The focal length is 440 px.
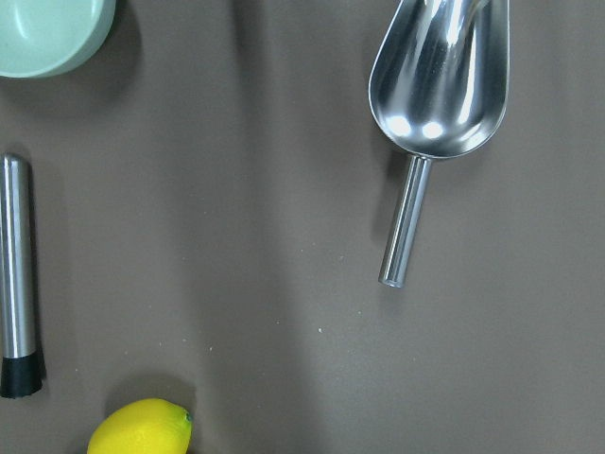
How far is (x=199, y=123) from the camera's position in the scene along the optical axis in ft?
1.218

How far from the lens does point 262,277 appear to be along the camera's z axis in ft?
1.249

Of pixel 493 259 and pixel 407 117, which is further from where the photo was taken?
pixel 493 259

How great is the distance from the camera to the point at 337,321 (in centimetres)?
38.0

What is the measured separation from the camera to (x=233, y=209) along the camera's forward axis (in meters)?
0.376

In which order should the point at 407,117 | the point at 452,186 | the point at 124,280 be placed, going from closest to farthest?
the point at 407,117, the point at 452,186, the point at 124,280

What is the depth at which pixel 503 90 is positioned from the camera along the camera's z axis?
319 mm

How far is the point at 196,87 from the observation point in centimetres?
36.9

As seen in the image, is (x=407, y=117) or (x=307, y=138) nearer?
(x=407, y=117)

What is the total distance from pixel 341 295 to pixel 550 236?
18.0cm

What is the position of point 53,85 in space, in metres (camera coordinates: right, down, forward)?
(-0.216, -0.121, 0.376)

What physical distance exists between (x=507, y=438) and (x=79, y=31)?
1.654 feet

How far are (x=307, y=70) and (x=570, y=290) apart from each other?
0.939 ft

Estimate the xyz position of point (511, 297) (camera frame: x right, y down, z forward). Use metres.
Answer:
(0.176, 0.061, 0.369)

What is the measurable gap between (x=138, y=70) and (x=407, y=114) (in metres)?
0.228

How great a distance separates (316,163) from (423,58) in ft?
0.381

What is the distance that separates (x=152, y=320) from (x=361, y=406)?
20.1cm

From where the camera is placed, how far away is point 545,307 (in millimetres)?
368

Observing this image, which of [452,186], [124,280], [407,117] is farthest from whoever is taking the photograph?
[124,280]

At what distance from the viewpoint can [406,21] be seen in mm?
326

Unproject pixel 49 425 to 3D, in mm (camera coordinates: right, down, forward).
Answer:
(-237, 186, 406)

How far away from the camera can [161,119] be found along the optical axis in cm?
37.3
